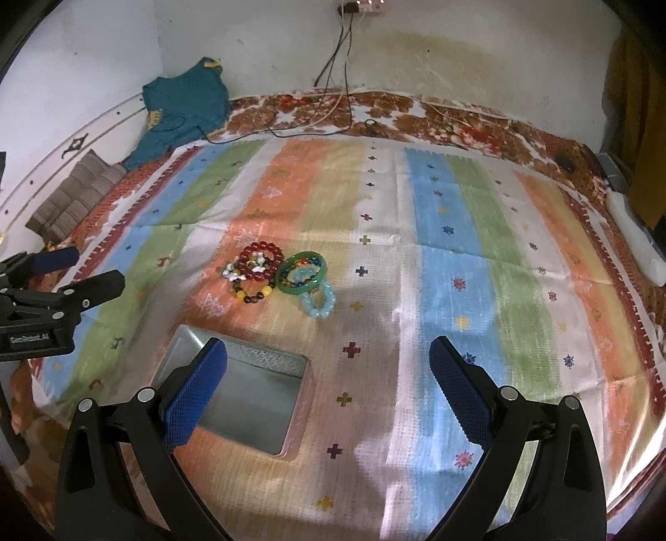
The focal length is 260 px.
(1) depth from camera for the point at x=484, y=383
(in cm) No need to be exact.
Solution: 7 cm.
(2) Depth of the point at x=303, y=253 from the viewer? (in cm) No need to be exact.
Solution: 37 cm.
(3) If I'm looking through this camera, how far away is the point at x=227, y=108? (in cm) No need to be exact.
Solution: 80 cm.
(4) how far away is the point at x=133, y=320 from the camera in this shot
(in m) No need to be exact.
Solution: 0.29 m.
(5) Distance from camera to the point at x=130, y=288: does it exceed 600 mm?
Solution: Nope.
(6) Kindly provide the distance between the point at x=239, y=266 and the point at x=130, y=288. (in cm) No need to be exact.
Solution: 21 cm.
